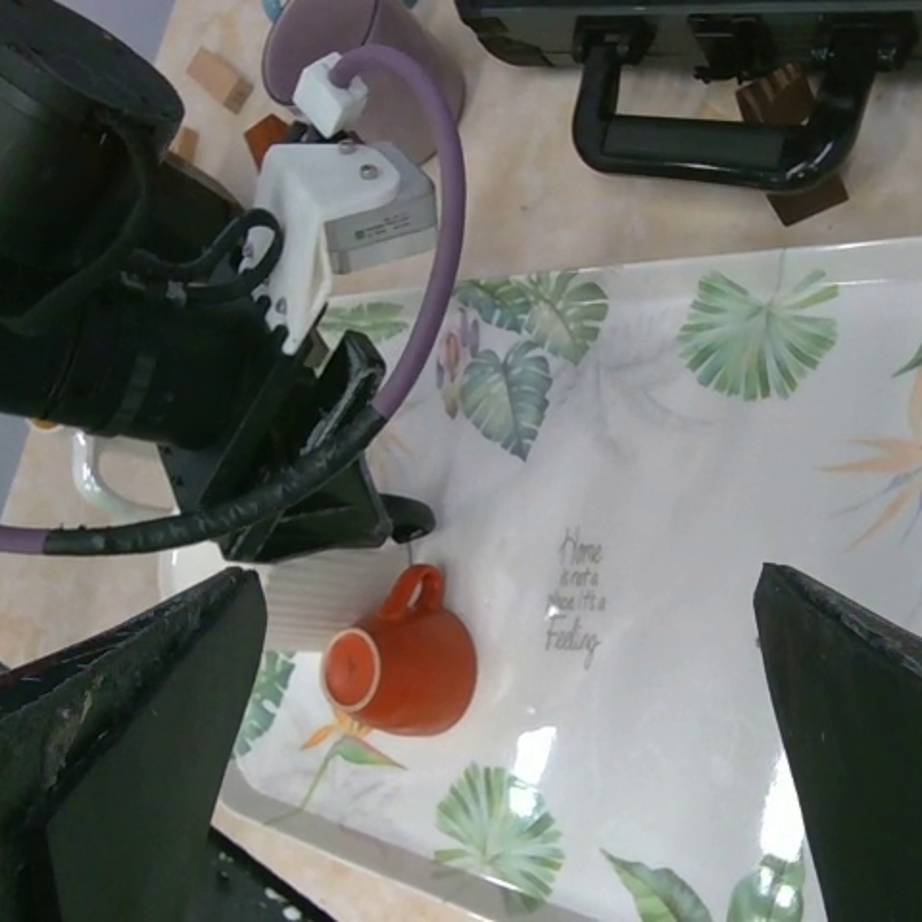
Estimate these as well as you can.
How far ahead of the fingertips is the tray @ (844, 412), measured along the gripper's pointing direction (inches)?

6.3 in

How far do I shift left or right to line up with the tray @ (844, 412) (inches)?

right by 5.3 in

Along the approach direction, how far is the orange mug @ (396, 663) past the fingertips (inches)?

3.8 in

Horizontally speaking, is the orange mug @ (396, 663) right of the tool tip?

no

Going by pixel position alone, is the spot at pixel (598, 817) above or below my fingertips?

below

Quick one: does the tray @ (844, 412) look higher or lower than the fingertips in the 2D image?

higher

